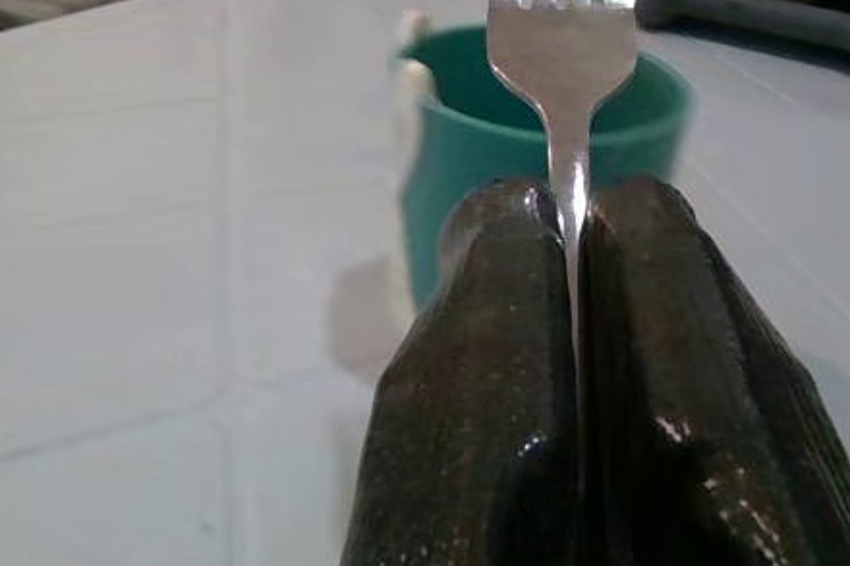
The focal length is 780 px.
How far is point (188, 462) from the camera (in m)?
0.19
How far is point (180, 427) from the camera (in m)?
0.20
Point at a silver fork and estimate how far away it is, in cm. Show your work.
Pixel: (561, 33)
Edges: (493, 69), (632, 69)
Size in the image = 632 − 493 = 139 px
Physical size ≈ 2.2 cm
Distance = focal length × physical size / size in the image = 780 × 2.2 / 139 = 12.3 cm
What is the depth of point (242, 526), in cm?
17.9
